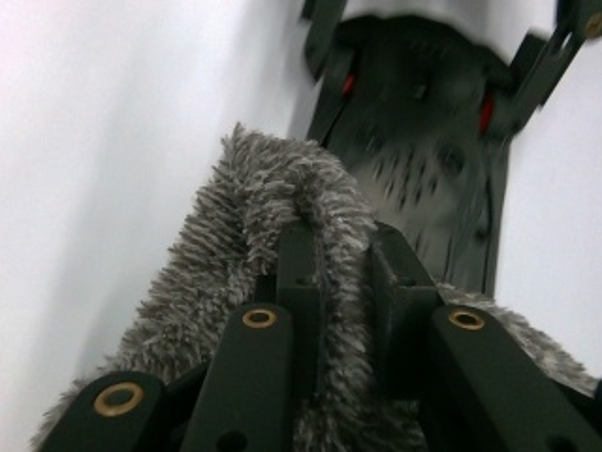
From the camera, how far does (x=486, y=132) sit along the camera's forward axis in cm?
14.0

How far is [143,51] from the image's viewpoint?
17.1 centimetres

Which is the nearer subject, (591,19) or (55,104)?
(591,19)

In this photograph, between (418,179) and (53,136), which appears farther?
(53,136)

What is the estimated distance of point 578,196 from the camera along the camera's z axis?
0.552 ft

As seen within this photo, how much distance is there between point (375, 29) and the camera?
15.1 cm

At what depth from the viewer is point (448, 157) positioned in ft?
0.415

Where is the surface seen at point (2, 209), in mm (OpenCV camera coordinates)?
(-112, -6, 152)

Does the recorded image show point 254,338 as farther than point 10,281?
No

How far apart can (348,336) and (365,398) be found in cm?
1.2

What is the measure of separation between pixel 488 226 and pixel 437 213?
17 mm

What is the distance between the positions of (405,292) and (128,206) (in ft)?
0.393

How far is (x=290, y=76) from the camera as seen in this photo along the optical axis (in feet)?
0.567

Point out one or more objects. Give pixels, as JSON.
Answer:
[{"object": "fluffy grey cloth", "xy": [279, 196]}]

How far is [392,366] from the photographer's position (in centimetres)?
7.6

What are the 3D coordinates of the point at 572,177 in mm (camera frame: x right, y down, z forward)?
(114, -20, 170)

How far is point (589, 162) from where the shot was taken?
0.172 m
